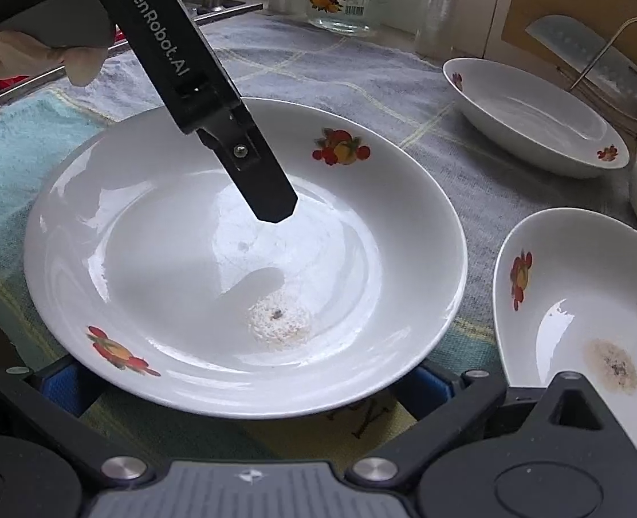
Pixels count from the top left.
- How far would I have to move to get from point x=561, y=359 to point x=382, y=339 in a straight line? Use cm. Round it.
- 11 cm
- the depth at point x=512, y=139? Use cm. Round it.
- 28 cm
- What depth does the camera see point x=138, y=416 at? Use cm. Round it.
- 14 cm
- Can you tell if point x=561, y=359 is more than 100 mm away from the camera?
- Yes
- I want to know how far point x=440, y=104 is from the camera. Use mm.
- 359 mm
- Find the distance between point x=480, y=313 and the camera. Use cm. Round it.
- 20 cm
